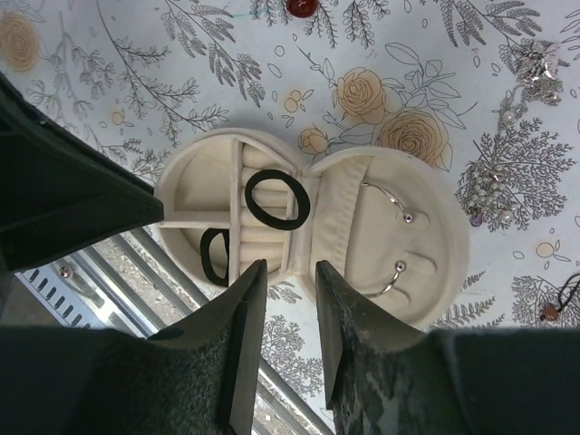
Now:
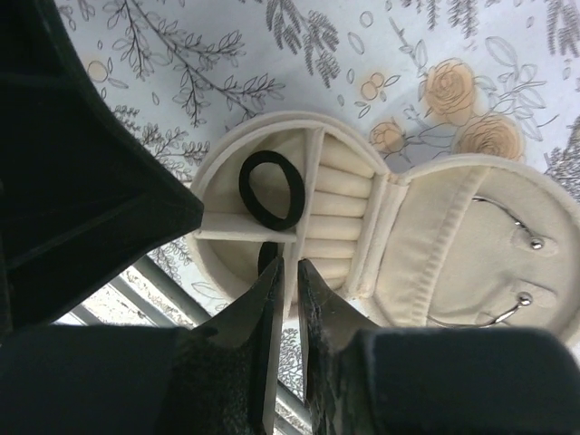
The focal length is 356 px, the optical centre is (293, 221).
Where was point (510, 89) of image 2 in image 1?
[419, 85]
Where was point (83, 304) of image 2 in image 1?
[122, 277]
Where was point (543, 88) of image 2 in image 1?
[453, 79]
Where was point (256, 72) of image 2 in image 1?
[208, 104]
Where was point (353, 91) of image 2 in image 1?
[279, 107]
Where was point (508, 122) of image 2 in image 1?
[424, 115]
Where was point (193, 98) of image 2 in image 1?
[171, 128]
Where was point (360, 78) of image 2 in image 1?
[282, 96]
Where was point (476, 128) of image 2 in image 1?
[392, 124]
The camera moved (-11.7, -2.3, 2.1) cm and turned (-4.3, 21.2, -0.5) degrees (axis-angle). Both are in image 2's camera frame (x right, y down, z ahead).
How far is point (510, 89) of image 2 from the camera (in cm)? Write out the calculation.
Match in image 1: (419, 85)
Lens distortion: small
With the camera's turn undone = (419, 85) rotated by (4.3, -21.2, 0.5) degrees = (285, 63)
Disparity in x = 285 − 510 = -225 px
Pixels from centre = 285 − 293 = -8 px
Depth = (focal length × move right − pixels from centre × move ahead) ÷ disparity = (356 × (-11.7) − (-8) × 2.1) ÷ (-225) = (-4165.2 − (-16.8)) ÷ (-225) = -4148.4 ÷ (-225) = 18.4 cm
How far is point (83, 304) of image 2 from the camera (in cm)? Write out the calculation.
Match in image 1: (122, 277)
Lens distortion: small
With the camera's turn undone = (122, 277) rotated by (4.3, -21.2, 0.5) degrees = (-84, 260)
Disparity in x = -84 − 83 = -167 px
Pixels from centre = -84 − 293 = -377 px
Depth = (focal length × move right − pixels from centre × move ahead) ÷ disparity = (356 × (-11.7) − (-377) × 2.1) ÷ (-167) = (-4165.2 − (-791.7)) ÷ (-167) = -3373.5 ÷ (-167) = 20.2 cm
